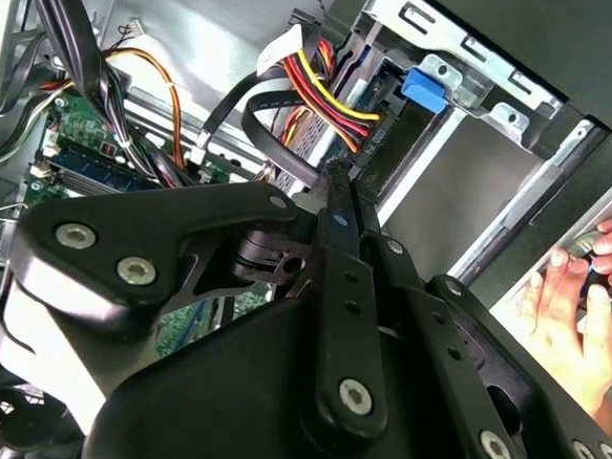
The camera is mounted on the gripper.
**How much distance separates the camera from the spot at pixel (151, 375)? Reply in plain English.**
The spot at pixel (151, 375) has a depth from the camera of 0.061 metres.

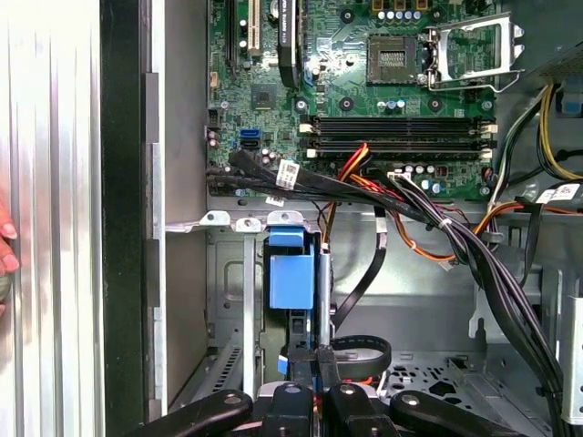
**How much distance separates the camera from the spot at pixel (203, 165)? Reply in plain English.**
The spot at pixel (203, 165) has a depth from the camera of 0.309 metres.

